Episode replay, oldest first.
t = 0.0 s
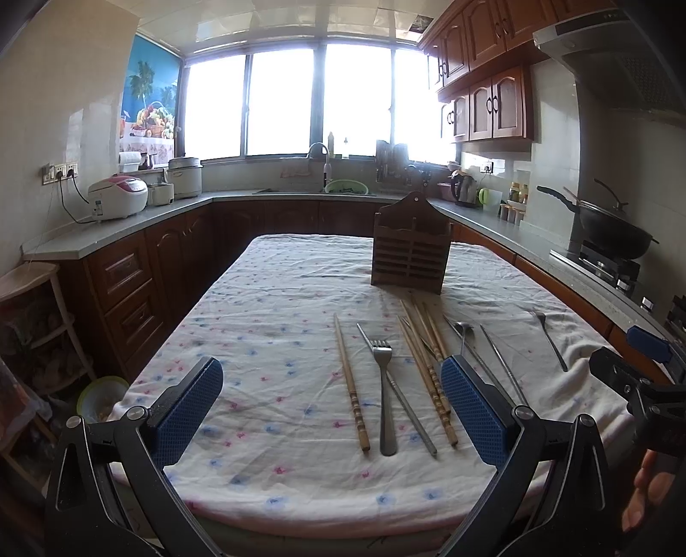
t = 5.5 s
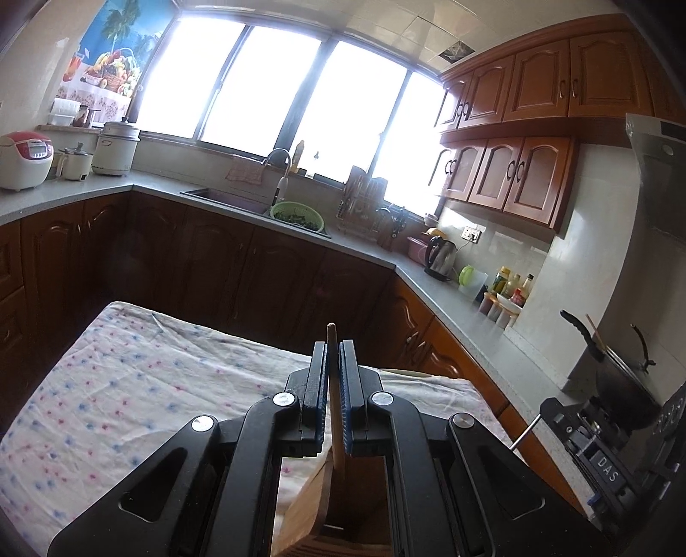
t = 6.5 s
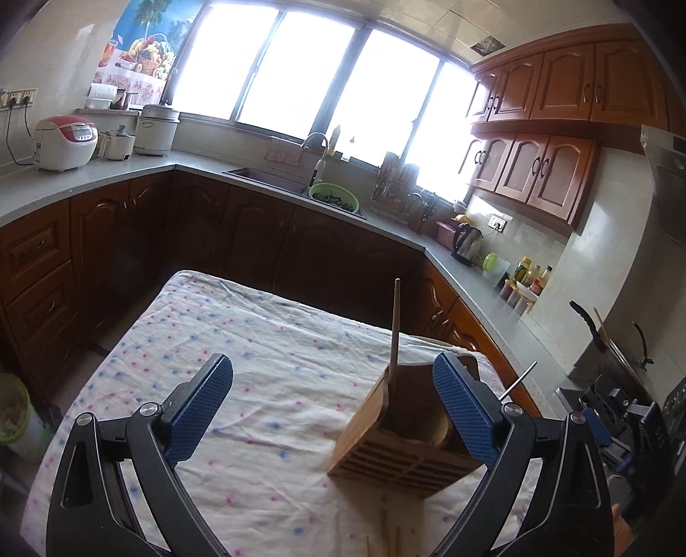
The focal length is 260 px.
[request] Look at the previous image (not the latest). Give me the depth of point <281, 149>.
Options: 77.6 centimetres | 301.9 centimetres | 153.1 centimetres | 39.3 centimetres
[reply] 153.1 centimetres
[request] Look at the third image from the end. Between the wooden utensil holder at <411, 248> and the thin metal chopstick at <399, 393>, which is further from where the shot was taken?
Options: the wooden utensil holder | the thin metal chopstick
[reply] the wooden utensil holder
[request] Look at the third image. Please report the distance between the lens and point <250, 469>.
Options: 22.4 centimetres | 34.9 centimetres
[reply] 22.4 centimetres
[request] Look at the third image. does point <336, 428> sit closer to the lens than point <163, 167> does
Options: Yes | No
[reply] Yes
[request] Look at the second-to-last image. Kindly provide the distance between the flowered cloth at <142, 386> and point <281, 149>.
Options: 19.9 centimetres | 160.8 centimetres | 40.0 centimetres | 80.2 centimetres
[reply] 160.8 centimetres
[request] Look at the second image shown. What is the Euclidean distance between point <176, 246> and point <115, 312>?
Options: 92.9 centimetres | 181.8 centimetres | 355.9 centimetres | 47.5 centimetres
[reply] 92.9 centimetres
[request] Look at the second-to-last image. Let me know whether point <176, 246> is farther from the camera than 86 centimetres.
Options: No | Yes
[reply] Yes
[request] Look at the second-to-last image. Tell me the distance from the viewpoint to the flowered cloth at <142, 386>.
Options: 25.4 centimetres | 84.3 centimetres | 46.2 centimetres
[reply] 25.4 centimetres
